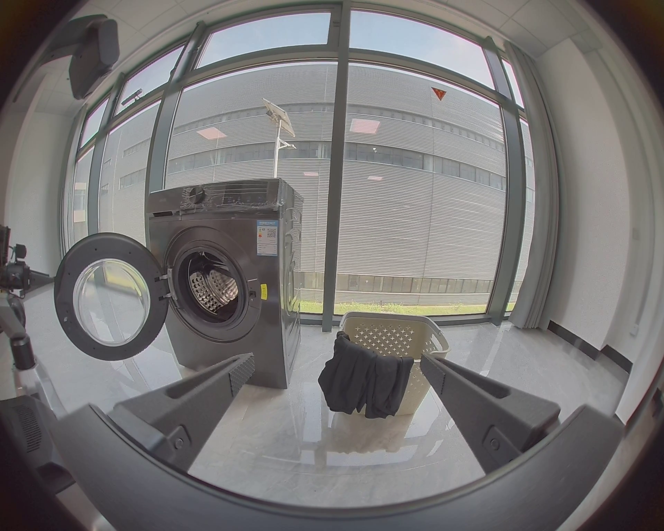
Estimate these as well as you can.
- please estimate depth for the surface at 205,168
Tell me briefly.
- I'd estimate 105.1 centimeters.
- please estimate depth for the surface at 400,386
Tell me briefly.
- I'd estimate 47.2 centimeters.
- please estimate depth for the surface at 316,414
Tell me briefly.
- I'd estimate 58.3 centimeters.
